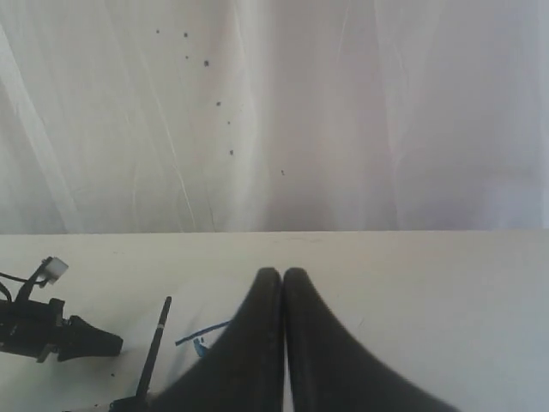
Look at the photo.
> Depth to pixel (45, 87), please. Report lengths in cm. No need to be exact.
97 cm
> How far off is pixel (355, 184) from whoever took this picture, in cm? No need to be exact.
83 cm
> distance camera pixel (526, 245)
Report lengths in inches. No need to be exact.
26 in
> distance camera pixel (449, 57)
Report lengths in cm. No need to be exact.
70 cm
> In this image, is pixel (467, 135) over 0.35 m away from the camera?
Yes
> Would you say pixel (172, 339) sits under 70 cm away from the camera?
Yes
